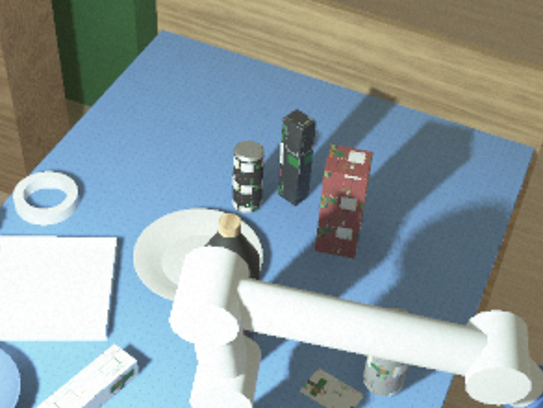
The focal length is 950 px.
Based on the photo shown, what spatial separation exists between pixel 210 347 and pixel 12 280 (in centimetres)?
54.9

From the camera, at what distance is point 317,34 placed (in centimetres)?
194.3

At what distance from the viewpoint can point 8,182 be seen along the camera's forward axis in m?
2.686

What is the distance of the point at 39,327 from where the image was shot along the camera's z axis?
1.529 meters

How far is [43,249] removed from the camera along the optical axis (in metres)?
1.644

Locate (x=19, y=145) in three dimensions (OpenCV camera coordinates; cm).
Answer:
(-65.4, -15.0, 255.6)

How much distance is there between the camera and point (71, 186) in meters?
1.723

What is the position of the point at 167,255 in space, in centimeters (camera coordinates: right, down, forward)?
(-17.6, 8.8, 164.6)

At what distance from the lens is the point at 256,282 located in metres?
1.141

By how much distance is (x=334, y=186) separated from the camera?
155.2cm

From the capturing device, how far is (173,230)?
167.7 cm

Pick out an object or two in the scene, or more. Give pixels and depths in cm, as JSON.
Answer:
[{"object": "card", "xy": [332, 394], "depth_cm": 146.2}, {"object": "box", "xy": [343, 201], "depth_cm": 157.1}]
